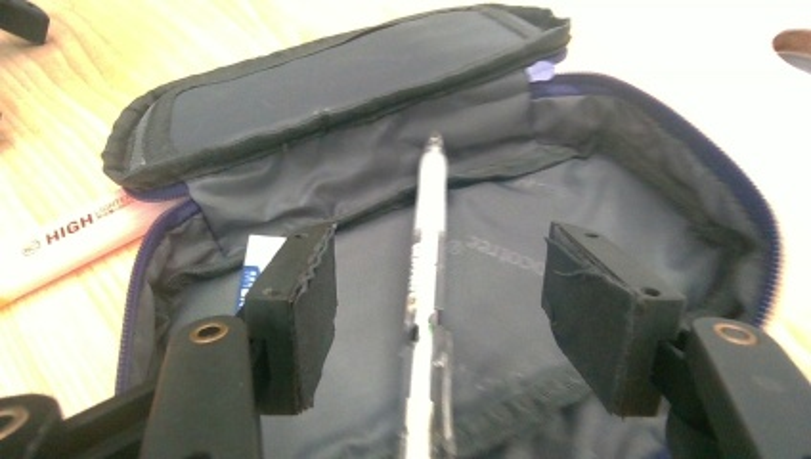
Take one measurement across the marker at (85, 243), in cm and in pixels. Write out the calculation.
Actual size ≈ 2.1 cm
Edge pixels: (72, 215), (93, 260)
Apparent size = √((93 - 72)² + (260 - 215)²) = 50 px
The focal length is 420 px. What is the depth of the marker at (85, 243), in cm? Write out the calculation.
Depth = focal length × actual size / apparent size = 420 × 2.1 / 50 = 17.6 cm
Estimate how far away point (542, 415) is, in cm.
12.5
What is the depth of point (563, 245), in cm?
9.2
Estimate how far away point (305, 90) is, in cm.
19.7
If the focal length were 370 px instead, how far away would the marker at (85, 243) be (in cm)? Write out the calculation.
Depth = focal length × actual size / apparent size = 370 × 2.1 / 50 = 15.5 cm
